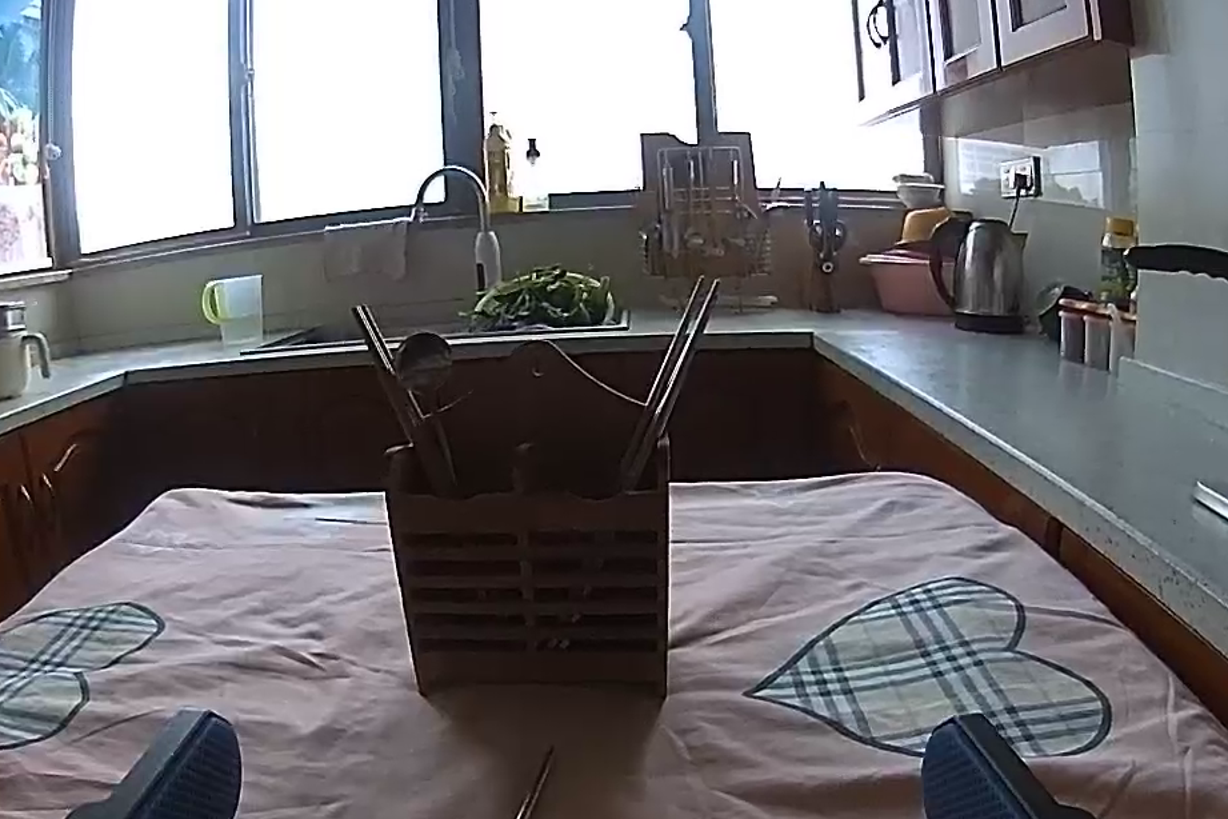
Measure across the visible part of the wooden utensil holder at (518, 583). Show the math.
Actual size ≈ 14.1 cm
Edges: (399, 574), (669, 568)
Size in pixels = √((669 − 399)² + (574 − 568)²) = 270 px
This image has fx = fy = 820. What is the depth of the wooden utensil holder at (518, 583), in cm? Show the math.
Distance = focal length × actual size ÷ size in pixels = 820 × 14.1 ÷ 270 = 42.8 cm
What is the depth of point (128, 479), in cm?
158.1
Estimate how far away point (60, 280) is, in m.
2.073
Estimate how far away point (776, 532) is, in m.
0.642
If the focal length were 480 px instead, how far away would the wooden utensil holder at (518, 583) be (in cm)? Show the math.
Distance = focal length × actual size ÷ size in pixels = 480 × 14.1 ÷ 270 = 25.1 cm
